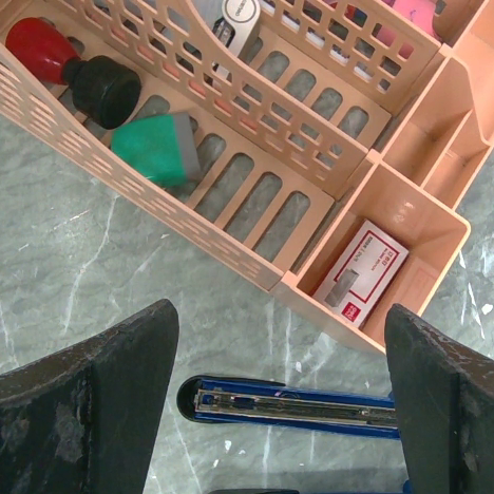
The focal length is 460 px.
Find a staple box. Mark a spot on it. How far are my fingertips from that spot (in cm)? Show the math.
Where the fingertips would meet: pixel (279, 309), depth ≈ 14.9 cm
Staple box: pixel (362, 273), depth ≈ 30.5 cm
Ahead = object depth - fingertip depth = 30.5 - 14.9 = 15.6 cm
Right of the fingertips ≈ 4.9 cm
Down from the fingertips ≈ -0.6 cm
Distance = √(ahead² + right² + down²) = √(15.6² + 4.9² + (-0.6)²) = 16.4 cm
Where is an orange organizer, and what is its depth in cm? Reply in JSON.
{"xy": [306, 137], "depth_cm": 26.8}
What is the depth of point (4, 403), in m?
0.065
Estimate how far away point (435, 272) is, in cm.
24.8
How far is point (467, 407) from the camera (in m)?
0.077
